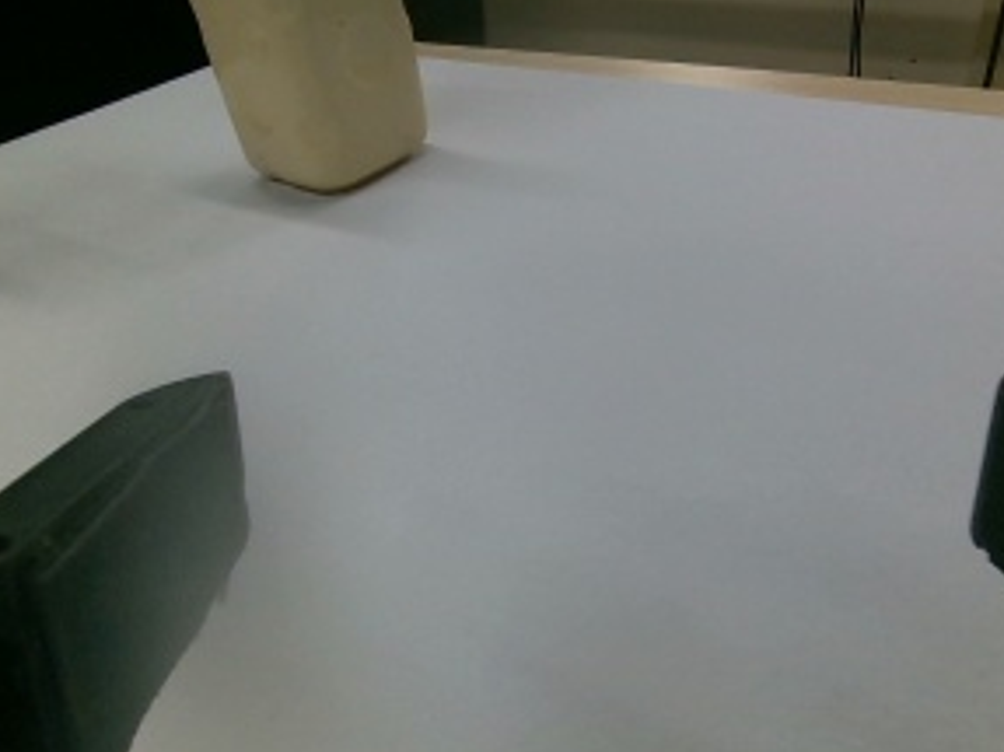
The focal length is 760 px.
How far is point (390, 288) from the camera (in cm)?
30.5
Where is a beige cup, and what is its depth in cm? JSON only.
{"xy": [299, 8], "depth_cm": 33.0}
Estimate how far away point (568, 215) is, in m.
0.337
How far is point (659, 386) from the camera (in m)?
0.238
